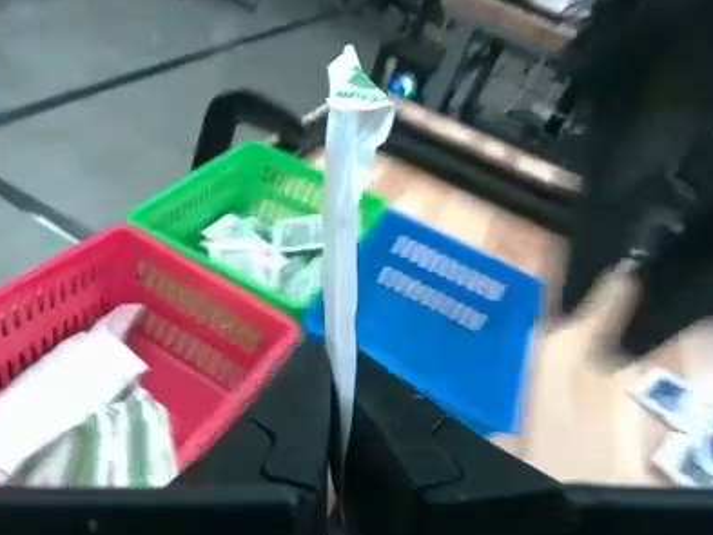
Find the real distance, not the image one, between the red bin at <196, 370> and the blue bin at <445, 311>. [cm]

~18.6 centimetres

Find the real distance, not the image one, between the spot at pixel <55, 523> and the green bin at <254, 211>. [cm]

~40.9 centimetres

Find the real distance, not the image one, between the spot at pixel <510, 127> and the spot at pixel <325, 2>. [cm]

~255.6 centimetres

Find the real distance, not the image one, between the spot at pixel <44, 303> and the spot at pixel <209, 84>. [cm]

~271.7 centimetres

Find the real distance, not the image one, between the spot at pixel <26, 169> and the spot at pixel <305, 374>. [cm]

~200.5 centimetres

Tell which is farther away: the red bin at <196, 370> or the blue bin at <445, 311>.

the blue bin

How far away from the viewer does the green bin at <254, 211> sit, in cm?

~43.4 centimetres

